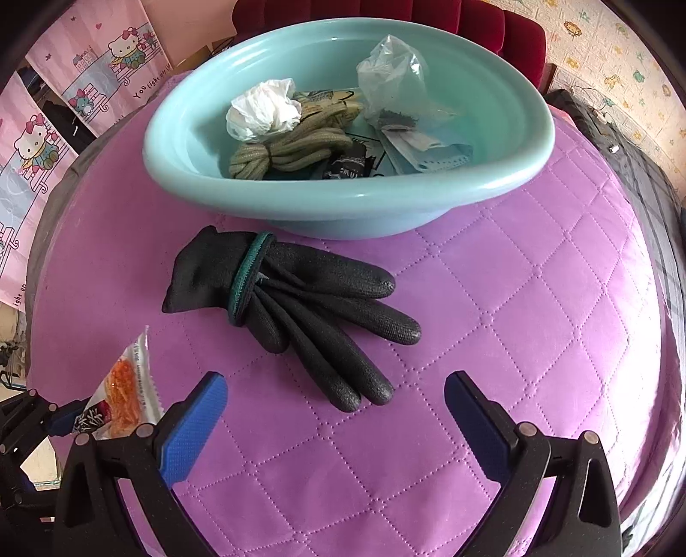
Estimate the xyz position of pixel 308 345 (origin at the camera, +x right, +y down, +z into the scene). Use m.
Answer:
(-0.016, 0.026, 0.139)

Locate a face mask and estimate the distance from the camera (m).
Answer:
(428, 154), 0.148 m

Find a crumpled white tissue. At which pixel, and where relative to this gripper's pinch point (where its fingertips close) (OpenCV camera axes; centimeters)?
[266,109], offset (-4.8, -16.0, 0.7)

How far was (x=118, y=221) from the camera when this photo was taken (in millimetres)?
209

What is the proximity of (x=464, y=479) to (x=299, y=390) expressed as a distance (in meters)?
0.120

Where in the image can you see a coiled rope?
(291,152)

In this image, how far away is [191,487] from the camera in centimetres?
13.5

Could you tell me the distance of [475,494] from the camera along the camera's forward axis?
0.116 meters

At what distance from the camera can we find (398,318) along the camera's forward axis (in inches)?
5.57

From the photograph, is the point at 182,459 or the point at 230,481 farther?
the point at 230,481

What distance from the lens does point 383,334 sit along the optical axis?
141 millimetres

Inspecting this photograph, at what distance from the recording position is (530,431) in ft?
0.198

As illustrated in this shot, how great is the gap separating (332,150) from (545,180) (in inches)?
8.11

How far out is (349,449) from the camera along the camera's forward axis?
13.8 centimetres

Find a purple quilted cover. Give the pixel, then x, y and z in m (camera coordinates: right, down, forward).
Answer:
(471, 342), at (0.083, 0.028, 0.148)

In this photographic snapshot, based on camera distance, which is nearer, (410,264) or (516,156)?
(516,156)

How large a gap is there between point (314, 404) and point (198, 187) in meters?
0.130

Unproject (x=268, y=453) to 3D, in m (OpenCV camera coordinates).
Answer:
(-0.044, 0.098, 0.141)

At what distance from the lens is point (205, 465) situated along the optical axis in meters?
0.141

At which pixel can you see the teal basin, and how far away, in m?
[343, 201], 0.075 m

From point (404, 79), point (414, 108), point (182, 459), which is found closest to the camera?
point (182, 459)

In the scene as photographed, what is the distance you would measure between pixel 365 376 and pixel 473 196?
0.098 metres

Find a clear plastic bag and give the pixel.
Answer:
[395, 81]
